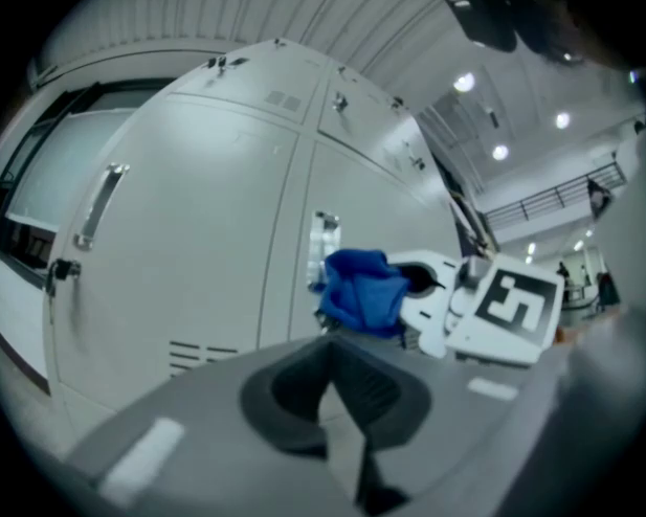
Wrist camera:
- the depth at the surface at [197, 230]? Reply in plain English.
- Looks like 13.5 cm.
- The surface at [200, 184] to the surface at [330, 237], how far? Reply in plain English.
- I'd say 16.8 cm.
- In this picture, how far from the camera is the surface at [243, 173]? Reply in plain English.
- Approximately 16.8 cm.
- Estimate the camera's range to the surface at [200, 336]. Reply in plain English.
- The camera is 11.7 cm from the surface at [200, 336].
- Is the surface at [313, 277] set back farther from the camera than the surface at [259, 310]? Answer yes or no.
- Yes.
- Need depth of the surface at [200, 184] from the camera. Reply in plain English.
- Somewhere near 14.2 cm.
